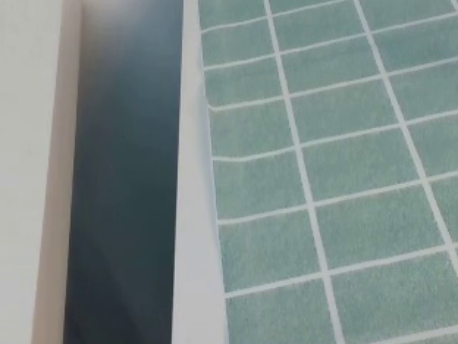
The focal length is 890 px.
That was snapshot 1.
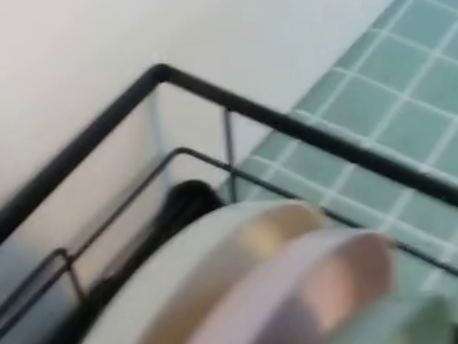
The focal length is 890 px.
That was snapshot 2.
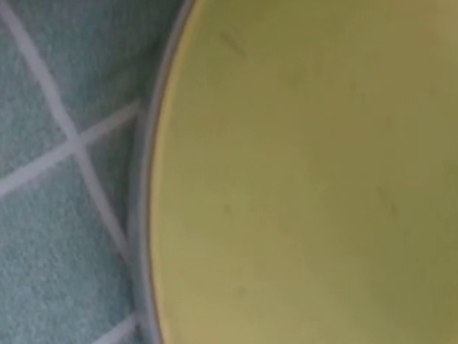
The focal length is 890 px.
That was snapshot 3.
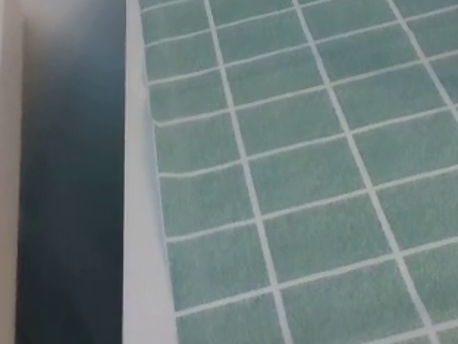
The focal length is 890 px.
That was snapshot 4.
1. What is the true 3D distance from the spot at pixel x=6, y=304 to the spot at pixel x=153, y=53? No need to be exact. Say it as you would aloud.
Seven inches
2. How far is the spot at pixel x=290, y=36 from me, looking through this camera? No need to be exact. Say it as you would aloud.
Twenty-one inches
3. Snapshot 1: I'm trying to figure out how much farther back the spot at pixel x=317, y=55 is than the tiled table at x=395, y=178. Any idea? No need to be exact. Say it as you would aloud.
Four inches
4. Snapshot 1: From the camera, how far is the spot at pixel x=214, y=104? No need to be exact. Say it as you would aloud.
Nineteen inches
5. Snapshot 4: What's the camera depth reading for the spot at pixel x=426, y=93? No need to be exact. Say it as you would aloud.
Eighteen inches
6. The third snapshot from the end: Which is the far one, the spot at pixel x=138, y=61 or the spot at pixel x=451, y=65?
The spot at pixel x=451, y=65
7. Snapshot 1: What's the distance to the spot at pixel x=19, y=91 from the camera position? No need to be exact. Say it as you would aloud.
Twenty-one inches
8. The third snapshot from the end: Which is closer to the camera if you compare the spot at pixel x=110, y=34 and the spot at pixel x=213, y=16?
The spot at pixel x=110, y=34
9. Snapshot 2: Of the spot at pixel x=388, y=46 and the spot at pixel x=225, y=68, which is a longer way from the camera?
The spot at pixel x=388, y=46
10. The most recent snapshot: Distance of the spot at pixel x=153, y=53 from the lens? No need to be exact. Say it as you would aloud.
Twenty-one inches
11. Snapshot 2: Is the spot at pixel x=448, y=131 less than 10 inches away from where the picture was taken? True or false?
False
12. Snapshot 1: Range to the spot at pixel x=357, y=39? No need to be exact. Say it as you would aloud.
Twenty inches
